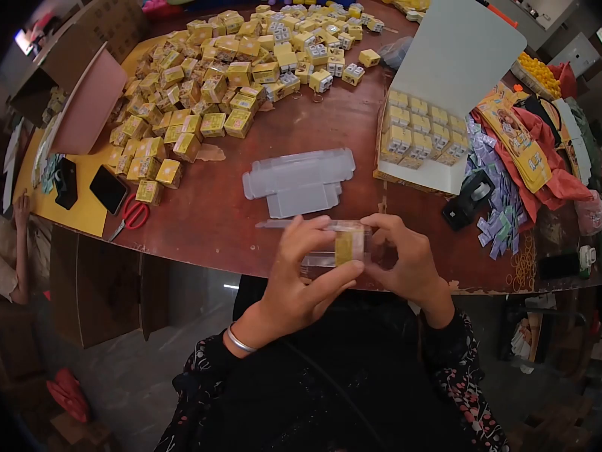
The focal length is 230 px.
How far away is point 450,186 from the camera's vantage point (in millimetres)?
461

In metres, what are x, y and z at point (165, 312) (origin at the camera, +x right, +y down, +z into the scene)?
(-0.679, 0.424, 0.943)

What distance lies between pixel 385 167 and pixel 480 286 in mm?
377

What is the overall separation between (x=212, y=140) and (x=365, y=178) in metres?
0.344

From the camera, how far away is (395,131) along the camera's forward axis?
1.290 ft

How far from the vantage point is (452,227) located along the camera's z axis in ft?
1.445

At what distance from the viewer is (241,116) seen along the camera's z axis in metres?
0.436

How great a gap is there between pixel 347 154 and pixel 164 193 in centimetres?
39.8

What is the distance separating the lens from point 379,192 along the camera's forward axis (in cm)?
45.7

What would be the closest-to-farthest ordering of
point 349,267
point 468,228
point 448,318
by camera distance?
point 349,267, point 448,318, point 468,228

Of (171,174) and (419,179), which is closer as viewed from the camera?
(171,174)

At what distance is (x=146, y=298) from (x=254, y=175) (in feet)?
2.465

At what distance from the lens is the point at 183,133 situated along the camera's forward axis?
411 mm

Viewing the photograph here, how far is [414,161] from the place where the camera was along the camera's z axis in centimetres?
43.4

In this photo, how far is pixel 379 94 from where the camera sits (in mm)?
511

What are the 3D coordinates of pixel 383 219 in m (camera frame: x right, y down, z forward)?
(0.096, -0.007, 0.259)

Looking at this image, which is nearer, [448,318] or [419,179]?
[448,318]

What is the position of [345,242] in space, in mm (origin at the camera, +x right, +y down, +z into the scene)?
(52, 19, 266)

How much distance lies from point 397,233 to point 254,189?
0.268 meters

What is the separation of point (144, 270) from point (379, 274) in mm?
857

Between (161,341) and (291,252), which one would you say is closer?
(291,252)

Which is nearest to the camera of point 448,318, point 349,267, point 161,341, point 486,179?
point 349,267

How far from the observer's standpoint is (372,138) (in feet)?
1.583
